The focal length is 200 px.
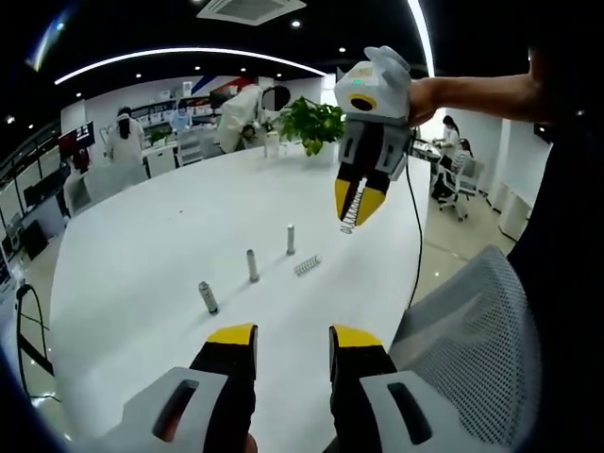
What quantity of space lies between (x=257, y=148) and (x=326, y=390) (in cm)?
145.4

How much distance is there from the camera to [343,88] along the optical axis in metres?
0.151

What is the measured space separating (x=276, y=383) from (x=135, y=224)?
0.577 m

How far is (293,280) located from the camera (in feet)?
1.046

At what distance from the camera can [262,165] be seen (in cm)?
91.6

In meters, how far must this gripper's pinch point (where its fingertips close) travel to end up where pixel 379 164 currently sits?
0.183

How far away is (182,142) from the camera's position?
92.48 inches

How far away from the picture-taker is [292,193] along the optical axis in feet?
2.024

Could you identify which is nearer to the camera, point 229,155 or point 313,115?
point 313,115

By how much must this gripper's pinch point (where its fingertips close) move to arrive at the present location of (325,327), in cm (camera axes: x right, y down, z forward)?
(3.4, 6.4, 13.3)

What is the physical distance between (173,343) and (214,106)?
4364mm

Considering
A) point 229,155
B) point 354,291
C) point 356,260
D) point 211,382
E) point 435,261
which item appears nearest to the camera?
point 211,382

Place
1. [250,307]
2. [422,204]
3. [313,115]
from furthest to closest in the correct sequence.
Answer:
[313,115] > [422,204] > [250,307]

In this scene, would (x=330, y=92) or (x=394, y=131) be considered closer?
(x=394, y=131)

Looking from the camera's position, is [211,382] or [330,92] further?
[330,92]

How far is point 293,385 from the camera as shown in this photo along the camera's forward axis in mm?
179

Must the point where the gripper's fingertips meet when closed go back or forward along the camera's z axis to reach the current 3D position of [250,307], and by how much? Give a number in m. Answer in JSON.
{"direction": "forward", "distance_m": 0.156}

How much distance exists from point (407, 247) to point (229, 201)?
49.4cm

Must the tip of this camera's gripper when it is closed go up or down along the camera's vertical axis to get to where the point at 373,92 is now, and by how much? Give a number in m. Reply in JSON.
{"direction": "up", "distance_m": 0.191}

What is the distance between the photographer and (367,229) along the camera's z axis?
45.3cm

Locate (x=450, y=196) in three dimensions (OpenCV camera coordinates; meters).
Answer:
(2.415, -0.616, 2.415)

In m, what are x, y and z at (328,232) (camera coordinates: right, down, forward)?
(0.070, -0.007, 0.437)

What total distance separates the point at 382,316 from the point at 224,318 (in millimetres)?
229

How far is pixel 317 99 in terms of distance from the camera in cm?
502.2

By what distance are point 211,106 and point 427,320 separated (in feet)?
14.679

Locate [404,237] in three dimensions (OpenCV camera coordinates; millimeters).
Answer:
(258, 3, 432)

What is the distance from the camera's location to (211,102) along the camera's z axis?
3101 mm
